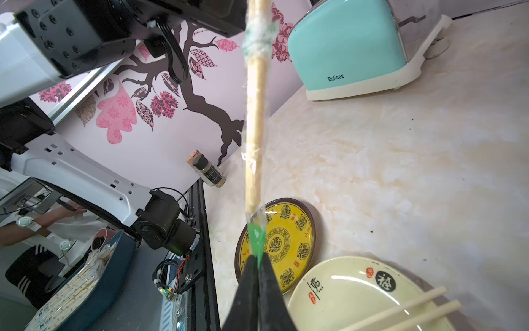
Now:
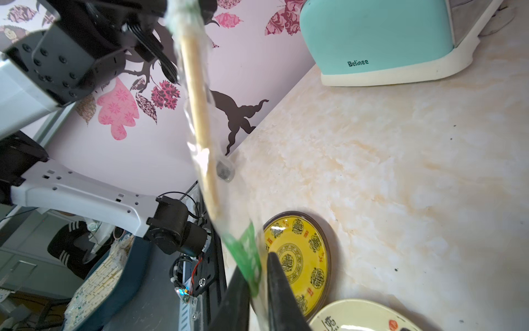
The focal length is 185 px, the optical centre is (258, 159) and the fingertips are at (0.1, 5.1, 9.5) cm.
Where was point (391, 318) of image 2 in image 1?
[368, 266]
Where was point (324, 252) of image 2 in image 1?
[310, 228]
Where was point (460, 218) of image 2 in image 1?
[420, 183]
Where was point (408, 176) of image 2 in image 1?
[379, 159]
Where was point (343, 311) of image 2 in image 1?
[326, 269]
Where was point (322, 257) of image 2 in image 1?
[307, 233]
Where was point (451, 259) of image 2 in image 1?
[415, 215]
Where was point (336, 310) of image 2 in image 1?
[320, 270]
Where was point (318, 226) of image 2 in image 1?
[305, 207]
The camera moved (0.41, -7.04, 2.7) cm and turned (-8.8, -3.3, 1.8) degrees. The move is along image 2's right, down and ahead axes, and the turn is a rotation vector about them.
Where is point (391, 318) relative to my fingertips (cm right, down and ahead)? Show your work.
Match in image 1: (368, 266)
Lens distortion: small
Without the rotation = (368, 266) rotated by (8.8, 3.3, -1.8) degrees = (377, 230)
Disparity in y = 230 - 318 = -88 px
Pixels from centre = 230 - 159 = 71 px
Depth = (focal length * move down - pixels from centre * move ahead) / disparity = (185 * (-7.04) - 71 * 2.7) / (-88) = (-1302.4 - 191.7) / (-88) = -1494.1 / (-88) = 17.0 cm
Right of the camera ≈ 12.3 cm
Down from the camera ≈ 13.6 cm
Offset = (right, down, depth) - fingertips = (12.3, 13.6, 17.0) - (0.1, 5.1, 9.5) = (12.2, 8.5, 7.5) cm
Between the fingers? no
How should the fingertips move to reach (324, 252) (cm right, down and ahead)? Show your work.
Match in image 1: (310, 228)
Lens distortion: small
Without the rotation = (310, 228) rotated by (8.8, 3.3, -1.8) degrees = (321, 196)
Disparity in y = 196 - 252 = -56 px
Pixels from centre = 196 - 159 = 37 px
Depth = (focal length * move down - pixels from centre * move ahead) / disparity = (185 * (-7.04) - 37 * 2.7) / (-56) = (-1302.4 - 99.9) / (-56) = -1402.3 / (-56) = 25.0 cm
Right of the camera ≈ 9.0 cm
Down from the camera ≈ 11.8 cm
Offset = (right, down, depth) - fingertips = (9.0, 11.8, 25.0) - (0.1, 5.1, 9.5) = (8.9, 6.7, 15.5) cm
Between the fingers? no
